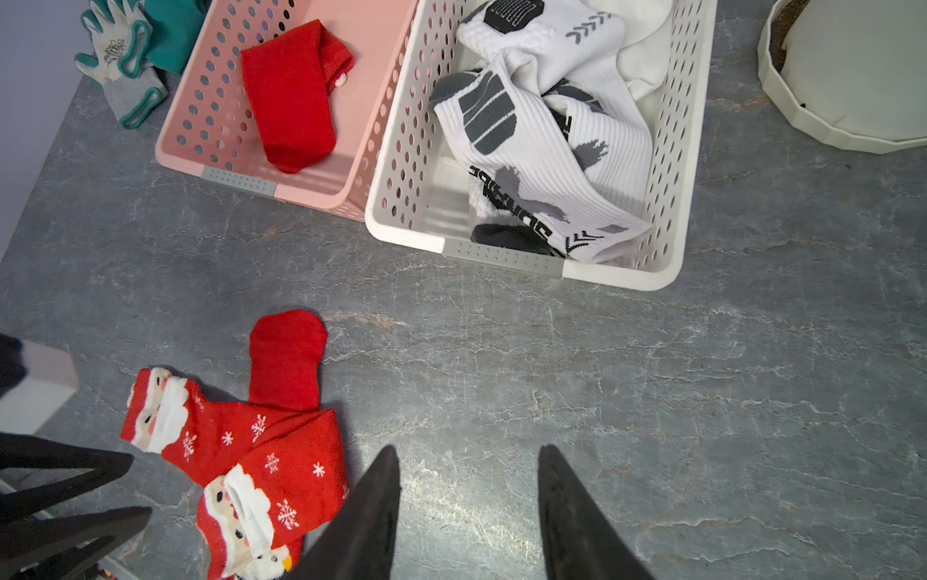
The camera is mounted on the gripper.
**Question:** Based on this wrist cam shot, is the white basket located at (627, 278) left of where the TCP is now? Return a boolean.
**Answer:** false

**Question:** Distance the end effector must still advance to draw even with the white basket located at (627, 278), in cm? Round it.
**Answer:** approx. 11cm

